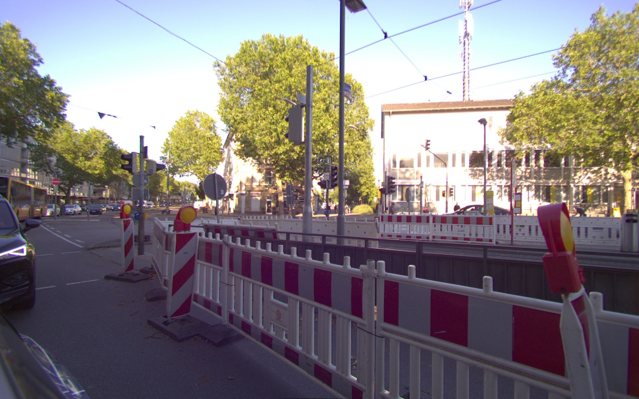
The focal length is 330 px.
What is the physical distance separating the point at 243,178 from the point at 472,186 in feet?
113

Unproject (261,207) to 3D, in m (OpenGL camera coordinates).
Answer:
(-8.53, -1.47, -53.71)

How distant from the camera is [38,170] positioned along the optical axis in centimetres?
6054

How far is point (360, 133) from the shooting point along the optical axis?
1804 inches

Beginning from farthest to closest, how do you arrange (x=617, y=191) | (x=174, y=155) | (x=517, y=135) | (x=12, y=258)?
1. (x=174, y=155)
2. (x=617, y=191)
3. (x=517, y=135)
4. (x=12, y=258)

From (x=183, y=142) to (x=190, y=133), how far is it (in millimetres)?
1972

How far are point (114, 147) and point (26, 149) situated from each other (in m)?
14.7

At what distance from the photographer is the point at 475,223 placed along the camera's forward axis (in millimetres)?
11294

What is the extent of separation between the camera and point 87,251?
34.1 feet

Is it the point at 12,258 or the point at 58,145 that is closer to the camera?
the point at 12,258

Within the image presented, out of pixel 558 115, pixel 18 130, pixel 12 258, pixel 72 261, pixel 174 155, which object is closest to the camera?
pixel 12 258

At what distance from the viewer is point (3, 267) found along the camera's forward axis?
402 cm

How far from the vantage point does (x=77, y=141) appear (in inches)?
2537

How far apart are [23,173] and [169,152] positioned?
31296 mm

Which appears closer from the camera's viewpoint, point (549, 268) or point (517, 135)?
point (549, 268)

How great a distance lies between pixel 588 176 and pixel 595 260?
33.3 metres

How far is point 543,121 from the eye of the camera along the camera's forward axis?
26.6m

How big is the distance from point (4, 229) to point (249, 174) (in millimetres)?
49713

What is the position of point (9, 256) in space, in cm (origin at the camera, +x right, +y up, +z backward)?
(-393, -73, -427)

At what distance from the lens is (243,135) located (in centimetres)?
3817

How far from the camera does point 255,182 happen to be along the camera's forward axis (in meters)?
54.1

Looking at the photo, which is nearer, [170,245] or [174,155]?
[170,245]

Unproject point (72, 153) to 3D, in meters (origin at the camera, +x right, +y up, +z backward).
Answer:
(-47.00, 8.48, -64.42)
